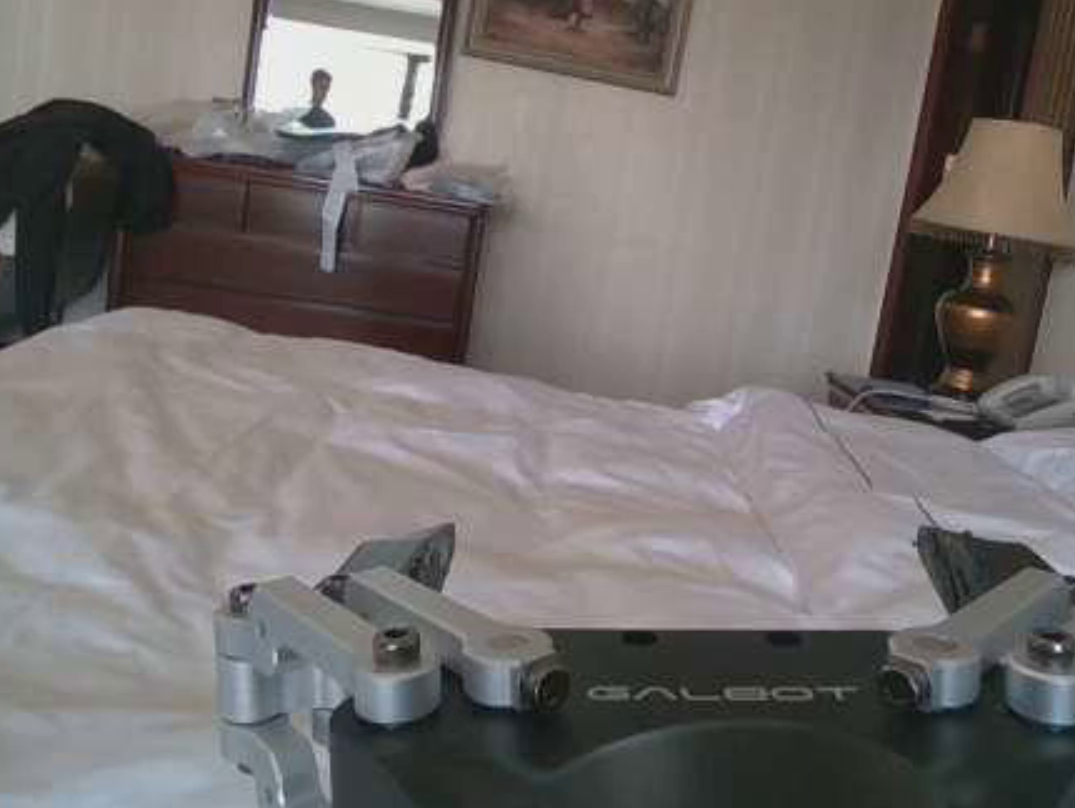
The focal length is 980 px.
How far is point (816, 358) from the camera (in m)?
3.95
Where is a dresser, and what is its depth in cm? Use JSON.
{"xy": [238, 251], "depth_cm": 317.7}
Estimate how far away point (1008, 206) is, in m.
2.43
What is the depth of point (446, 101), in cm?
365.7
